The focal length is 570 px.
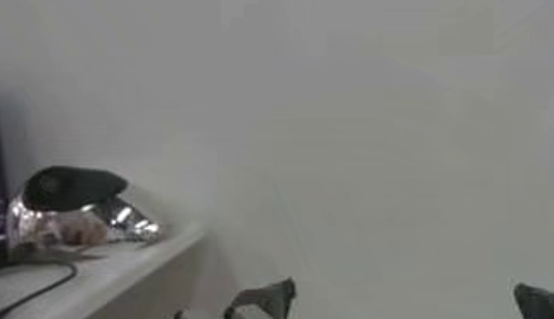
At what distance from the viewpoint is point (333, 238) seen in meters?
0.703

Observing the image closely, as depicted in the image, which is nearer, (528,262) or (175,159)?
(528,262)

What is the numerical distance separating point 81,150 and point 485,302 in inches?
21.56

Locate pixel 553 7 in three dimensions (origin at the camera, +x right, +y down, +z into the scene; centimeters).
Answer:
(30.6, -17.0, 58.7)

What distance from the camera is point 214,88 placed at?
0.723m

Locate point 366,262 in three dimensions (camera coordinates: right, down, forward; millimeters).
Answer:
(112, 127, 694)

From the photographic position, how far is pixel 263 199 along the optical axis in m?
0.724

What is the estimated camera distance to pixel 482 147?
2.071 feet

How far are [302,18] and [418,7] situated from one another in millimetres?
137

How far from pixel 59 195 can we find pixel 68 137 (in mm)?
101

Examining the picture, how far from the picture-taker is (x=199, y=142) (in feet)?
2.425

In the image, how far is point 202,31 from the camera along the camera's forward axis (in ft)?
2.352

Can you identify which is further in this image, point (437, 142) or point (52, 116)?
point (52, 116)

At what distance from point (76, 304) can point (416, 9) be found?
0.454 m

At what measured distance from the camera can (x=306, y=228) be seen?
712 mm

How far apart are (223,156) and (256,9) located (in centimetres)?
18.3

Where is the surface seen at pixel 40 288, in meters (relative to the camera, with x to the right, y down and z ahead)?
(-0.220, 0.123, 0.593)

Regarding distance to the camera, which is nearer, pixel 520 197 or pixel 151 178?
pixel 520 197

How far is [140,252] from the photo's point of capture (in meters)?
0.660

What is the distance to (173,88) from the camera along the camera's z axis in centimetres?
73.9

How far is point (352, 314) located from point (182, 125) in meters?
0.319
